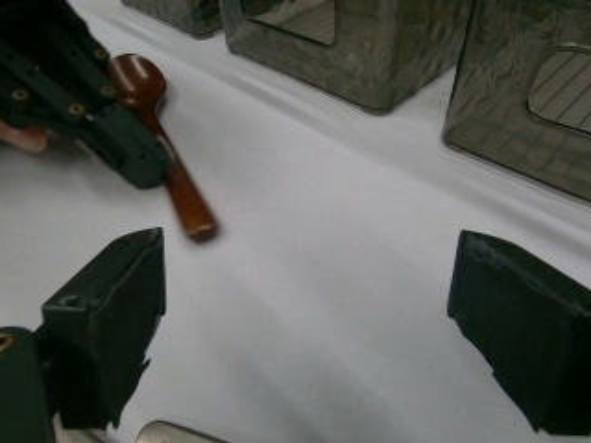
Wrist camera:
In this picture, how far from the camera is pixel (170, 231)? The camera is 185 mm from pixel (170, 231).
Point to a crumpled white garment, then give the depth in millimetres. I don't see any crumpled white garment in this image.
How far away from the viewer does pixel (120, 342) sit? Pixel (120, 342) sits about 69 mm away.
